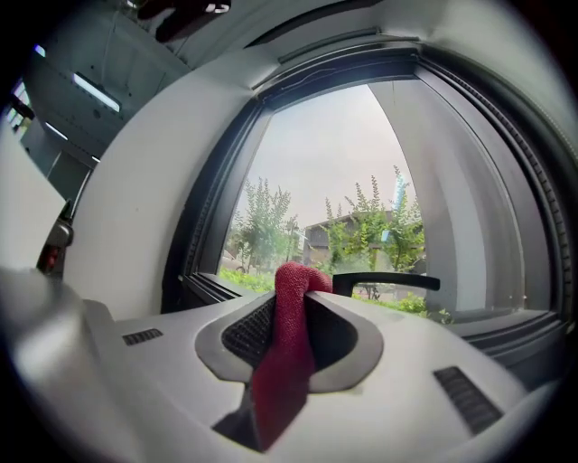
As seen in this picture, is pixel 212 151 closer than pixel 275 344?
No

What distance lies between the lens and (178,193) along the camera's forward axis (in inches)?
11.31

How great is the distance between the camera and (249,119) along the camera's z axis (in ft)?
1.414

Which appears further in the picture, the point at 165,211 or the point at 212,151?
the point at 212,151

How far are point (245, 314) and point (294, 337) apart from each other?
0.045 metres

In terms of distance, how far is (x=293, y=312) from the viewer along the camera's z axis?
89mm

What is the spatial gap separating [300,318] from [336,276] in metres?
0.087

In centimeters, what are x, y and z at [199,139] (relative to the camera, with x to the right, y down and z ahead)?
(-27.7, -26.0, 32.0)

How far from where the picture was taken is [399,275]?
0.406 feet

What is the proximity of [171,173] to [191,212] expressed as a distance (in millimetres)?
116

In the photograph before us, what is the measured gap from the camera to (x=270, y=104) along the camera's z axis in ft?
1.623

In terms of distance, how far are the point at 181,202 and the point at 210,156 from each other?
0.168 metres

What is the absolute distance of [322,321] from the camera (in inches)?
2.97

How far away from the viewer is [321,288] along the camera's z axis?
0.106 metres

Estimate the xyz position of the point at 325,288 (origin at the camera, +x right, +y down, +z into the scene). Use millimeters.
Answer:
(29, 53, 108)

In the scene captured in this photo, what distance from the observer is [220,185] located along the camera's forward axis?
350 mm

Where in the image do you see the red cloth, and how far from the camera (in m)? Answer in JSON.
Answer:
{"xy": [289, 343], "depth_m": 0.080}

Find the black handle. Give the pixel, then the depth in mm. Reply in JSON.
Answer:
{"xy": [388, 278], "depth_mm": 129}

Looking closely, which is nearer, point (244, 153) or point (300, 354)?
point (300, 354)
